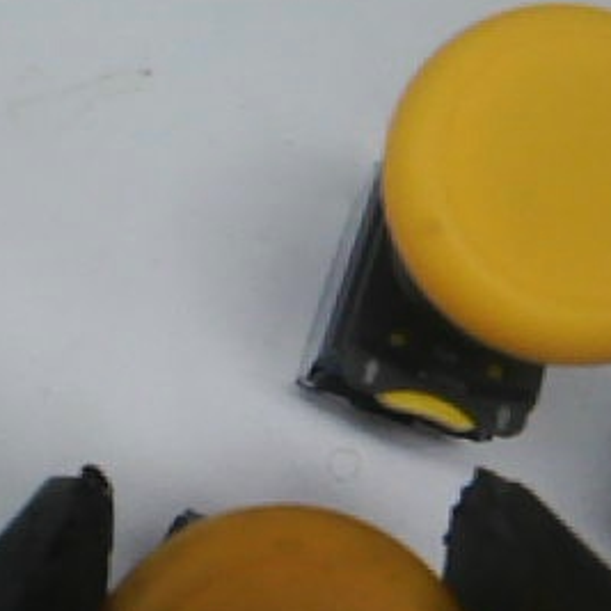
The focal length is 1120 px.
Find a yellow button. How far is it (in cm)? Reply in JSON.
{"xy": [568, 184], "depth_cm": 11.4}
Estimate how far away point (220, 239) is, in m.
0.19
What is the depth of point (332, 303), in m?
0.17
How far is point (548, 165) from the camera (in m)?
0.11
